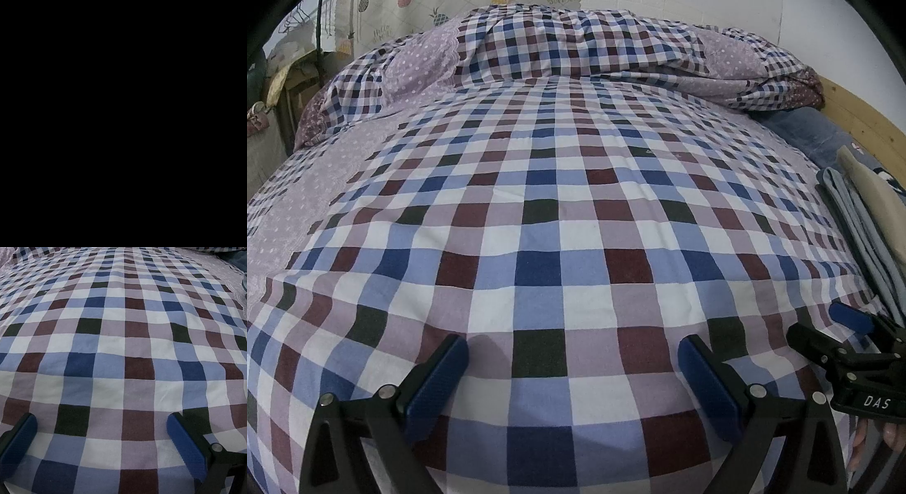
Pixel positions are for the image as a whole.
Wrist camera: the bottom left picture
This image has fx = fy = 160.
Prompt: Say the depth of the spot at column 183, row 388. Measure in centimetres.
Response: 12.5 centimetres

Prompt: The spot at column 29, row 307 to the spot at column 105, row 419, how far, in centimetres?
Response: 19.8 centimetres

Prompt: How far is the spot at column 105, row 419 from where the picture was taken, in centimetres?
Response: 10.6 centimetres

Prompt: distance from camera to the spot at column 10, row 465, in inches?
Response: 2.2 inches

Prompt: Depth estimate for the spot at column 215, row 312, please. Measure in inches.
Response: 7.7 inches

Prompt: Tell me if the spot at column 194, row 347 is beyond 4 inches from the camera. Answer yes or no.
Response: yes

